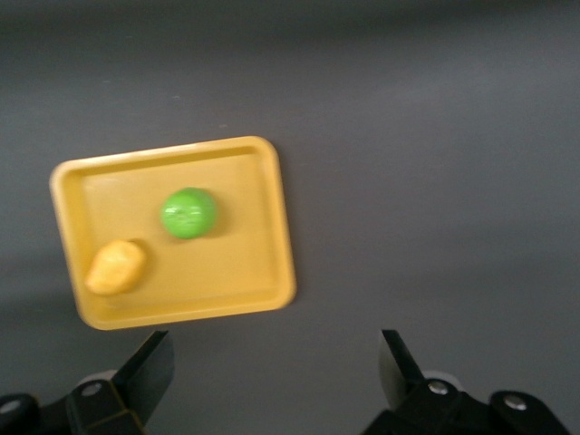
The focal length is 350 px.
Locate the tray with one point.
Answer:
(264, 263)

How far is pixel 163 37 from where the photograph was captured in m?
0.505

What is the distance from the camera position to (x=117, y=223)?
54.0 centimetres

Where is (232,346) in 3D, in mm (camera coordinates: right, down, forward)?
(-98, 210, 574)

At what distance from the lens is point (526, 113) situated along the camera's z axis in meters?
0.529

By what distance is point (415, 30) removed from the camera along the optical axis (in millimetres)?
510

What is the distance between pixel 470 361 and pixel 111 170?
0.655 metres

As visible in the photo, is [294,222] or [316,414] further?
[316,414]

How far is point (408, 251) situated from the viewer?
557 millimetres

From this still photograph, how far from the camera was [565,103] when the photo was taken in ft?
1.733

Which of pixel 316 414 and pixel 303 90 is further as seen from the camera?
pixel 316 414

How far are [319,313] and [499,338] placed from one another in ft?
1.008

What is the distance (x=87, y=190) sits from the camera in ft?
1.748

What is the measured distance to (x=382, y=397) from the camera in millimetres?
593

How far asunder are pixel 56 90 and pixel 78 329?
0.374m

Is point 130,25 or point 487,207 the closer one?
point 130,25

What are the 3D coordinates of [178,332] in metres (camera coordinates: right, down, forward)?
(-0.185, 0.185, 0.569)

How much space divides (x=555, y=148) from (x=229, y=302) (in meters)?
0.560
